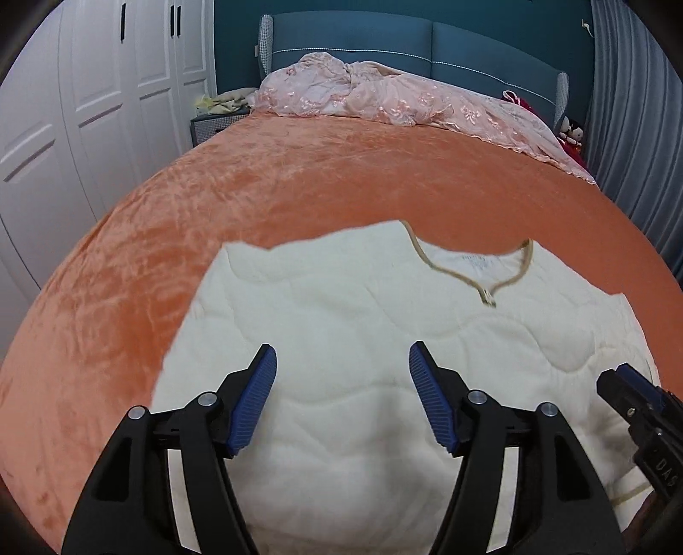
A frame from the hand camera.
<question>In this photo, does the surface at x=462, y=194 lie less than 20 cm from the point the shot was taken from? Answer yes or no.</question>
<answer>no</answer>
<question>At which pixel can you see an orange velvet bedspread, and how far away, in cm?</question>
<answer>x=299, y=179, 43.3 cm</answer>
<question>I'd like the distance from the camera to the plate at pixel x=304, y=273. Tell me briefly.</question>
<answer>I don't see the plate anywhere in the frame.</answer>
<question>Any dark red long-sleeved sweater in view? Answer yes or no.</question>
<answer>no</answer>
